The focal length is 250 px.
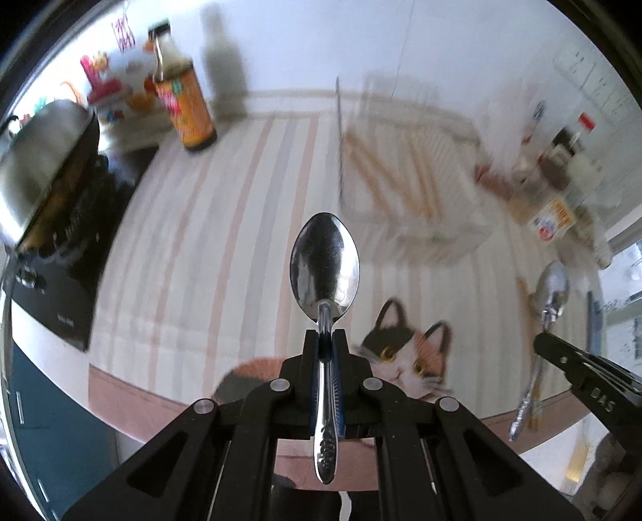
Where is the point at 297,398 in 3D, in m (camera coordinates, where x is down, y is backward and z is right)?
(0.040, -0.070, -0.008)

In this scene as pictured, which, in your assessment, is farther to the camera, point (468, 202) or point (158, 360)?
point (468, 202)

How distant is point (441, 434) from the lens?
52 millimetres

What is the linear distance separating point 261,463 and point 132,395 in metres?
0.32

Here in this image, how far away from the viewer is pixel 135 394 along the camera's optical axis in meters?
0.22

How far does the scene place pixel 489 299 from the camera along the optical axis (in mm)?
274

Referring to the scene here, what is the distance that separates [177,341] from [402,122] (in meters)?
0.50

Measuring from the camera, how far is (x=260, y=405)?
0.205 ft

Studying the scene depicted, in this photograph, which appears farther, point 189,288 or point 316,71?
point 316,71

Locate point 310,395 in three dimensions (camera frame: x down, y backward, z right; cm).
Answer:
(3.8, -7.0, -0.4)

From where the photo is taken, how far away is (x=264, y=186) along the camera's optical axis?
323mm

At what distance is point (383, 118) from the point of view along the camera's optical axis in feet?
1.23

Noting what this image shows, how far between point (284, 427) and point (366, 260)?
24.1 cm

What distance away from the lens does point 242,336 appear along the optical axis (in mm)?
254

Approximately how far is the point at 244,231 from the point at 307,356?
24.2 centimetres

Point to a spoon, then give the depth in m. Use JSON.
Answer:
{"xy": [325, 264], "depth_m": 0.122}

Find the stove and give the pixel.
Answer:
[68, 240]

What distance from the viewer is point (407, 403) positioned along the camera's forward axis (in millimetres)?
63

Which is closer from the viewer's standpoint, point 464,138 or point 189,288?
point 189,288
